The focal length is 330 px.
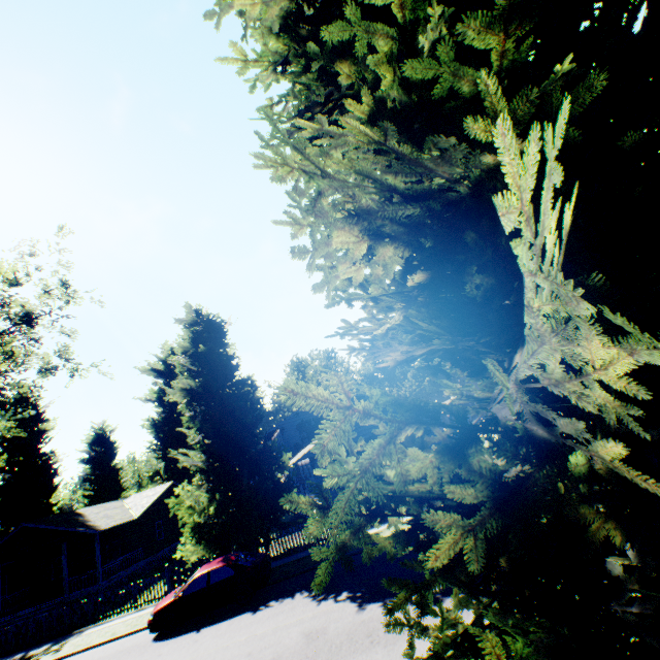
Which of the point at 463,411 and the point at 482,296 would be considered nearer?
the point at 463,411

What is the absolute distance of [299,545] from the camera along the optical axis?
19.5 metres

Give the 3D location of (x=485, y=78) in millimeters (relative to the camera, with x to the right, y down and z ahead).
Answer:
(1123, -1816, 2387)

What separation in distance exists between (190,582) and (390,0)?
59.1 feet

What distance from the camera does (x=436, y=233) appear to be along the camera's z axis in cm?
271

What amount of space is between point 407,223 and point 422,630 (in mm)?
4275

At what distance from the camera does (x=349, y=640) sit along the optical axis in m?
8.25

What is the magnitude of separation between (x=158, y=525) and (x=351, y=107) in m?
46.8

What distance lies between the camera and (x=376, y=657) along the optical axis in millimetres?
7285

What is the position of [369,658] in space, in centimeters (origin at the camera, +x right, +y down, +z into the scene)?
(88, 730, 734)

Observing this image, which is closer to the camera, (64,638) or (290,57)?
(290,57)

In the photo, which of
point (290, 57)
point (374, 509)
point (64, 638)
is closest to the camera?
point (374, 509)

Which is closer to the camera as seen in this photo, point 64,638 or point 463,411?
point 463,411

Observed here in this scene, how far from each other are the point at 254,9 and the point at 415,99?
3079 millimetres

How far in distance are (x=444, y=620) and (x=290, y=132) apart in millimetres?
7037

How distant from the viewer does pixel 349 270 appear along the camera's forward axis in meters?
4.59

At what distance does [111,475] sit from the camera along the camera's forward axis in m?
42.4

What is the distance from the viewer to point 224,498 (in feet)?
56.1

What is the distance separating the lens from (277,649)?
8.99 m

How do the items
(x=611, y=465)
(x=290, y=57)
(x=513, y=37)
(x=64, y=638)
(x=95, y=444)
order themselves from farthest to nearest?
(x=95, y=444), (x=64, y=638), (x=290, y=57), (x=513, y=37), (x=611, y=465)

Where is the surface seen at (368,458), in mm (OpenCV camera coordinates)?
(243, 805, 2070)

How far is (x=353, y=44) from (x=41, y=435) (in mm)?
47686

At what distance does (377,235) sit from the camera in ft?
14.3
